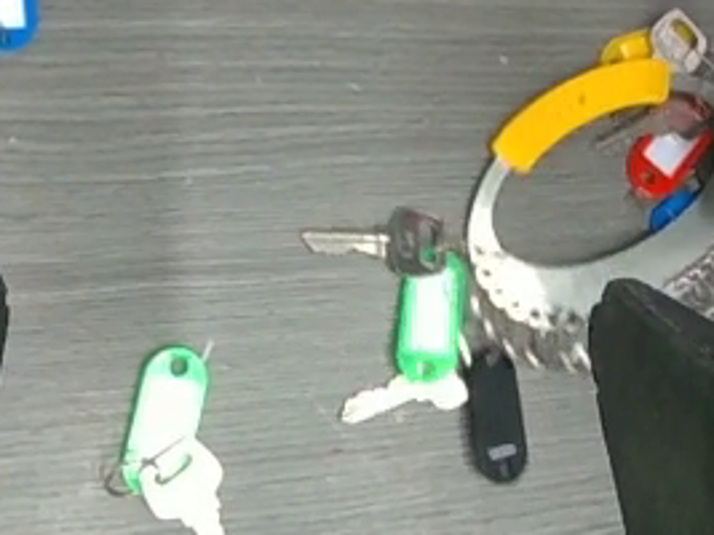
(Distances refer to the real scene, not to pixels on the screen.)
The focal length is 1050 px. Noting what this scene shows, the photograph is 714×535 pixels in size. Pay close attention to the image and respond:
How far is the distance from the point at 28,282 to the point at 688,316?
249 millimetres

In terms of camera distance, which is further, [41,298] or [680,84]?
[680,84]

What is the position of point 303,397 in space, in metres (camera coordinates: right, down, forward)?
(-0.019, 0.043, 0.362)

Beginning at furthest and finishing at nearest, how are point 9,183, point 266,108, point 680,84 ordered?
point 680,84 > point 266,108 > point 9,183

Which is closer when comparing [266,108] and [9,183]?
[9,183]

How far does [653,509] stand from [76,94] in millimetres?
255

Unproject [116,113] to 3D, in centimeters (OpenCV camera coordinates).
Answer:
(-7.9, -5.0, 33.6)

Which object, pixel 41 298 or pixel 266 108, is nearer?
pixel 41 298

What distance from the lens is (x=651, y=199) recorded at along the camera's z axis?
1.353 feet

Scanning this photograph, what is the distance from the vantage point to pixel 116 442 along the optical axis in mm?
339

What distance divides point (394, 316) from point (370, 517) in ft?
0.228

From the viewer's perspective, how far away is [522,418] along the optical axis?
39.1 centimetres

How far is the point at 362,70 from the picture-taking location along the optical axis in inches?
14.47

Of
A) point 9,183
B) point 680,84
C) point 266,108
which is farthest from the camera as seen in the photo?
point 680,84

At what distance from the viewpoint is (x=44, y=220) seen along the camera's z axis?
1.079 ft

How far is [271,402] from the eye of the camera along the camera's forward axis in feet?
1.175

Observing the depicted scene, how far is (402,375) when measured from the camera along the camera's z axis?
0.375 metres

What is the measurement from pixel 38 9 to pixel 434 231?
15.6 cm

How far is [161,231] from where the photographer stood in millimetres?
343

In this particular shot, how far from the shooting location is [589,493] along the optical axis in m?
0.404

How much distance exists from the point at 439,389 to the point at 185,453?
94 millimetres

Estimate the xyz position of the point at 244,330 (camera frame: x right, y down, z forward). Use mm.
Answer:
(-38, 21, 354)

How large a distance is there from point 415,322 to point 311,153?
7.0cm
